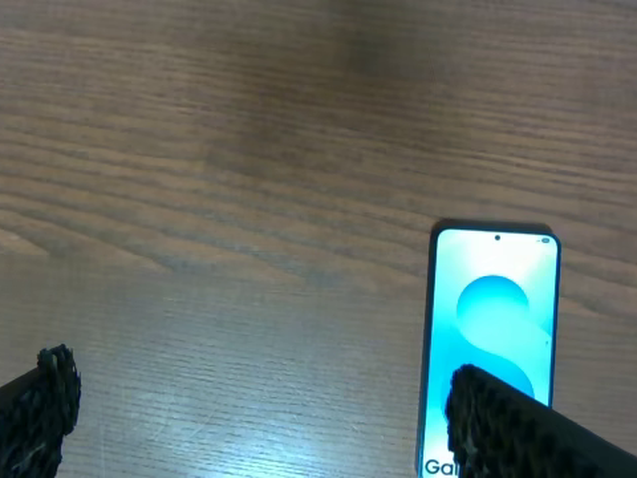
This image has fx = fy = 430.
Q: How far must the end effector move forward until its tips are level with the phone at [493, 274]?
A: About 15.2 centimeters.
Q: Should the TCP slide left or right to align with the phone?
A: Right, that's it.
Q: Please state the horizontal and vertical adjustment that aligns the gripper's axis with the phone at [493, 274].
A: You'd move 13.9 centimeters right and 6.0 centimeters down.
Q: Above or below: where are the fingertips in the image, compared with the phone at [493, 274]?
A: In the image, the fingertips are below the phone at [493, 274].
